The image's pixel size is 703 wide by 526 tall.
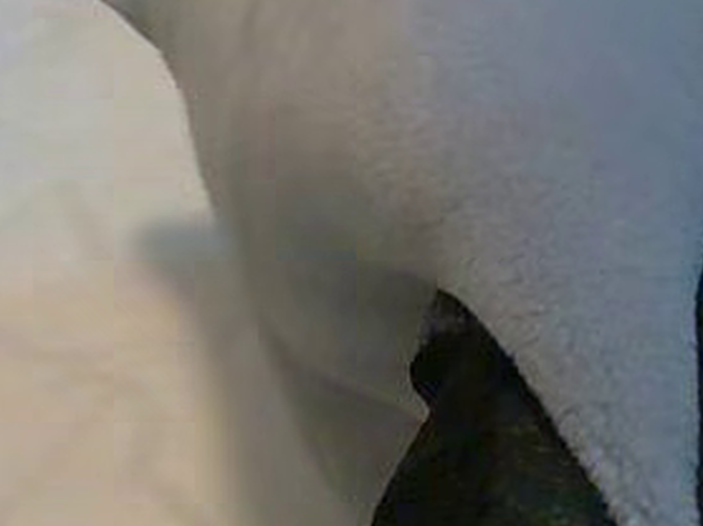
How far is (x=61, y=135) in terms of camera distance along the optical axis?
474 millimetres

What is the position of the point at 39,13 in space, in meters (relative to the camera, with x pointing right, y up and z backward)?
(-0.154, 0.125, -0.548)

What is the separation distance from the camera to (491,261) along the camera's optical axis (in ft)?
0.23

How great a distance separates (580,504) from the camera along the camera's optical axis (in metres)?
0.06

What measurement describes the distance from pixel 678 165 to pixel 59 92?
1.492 ft

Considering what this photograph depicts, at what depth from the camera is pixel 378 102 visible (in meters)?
0.08

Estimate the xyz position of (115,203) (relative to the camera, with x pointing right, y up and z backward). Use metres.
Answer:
(-0.093, 0.024, -0.439)

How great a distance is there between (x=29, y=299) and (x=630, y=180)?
1.174ft

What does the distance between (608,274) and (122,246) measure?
36.8 cm

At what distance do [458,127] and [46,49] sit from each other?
481mm

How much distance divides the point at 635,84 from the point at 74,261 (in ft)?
1.17

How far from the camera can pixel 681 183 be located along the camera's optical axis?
7.5cm

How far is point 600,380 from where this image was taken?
0.207ft

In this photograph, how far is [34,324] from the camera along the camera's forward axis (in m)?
0.39

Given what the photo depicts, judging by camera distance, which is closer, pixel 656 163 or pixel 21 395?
pixel 656 163

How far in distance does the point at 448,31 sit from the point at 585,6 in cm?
1.3

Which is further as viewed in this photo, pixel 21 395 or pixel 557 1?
pixel 21 395

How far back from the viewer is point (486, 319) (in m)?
0.07

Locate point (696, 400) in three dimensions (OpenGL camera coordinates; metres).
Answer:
(0.022, -0.009, -0.064)

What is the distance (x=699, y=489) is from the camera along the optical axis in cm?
6.1
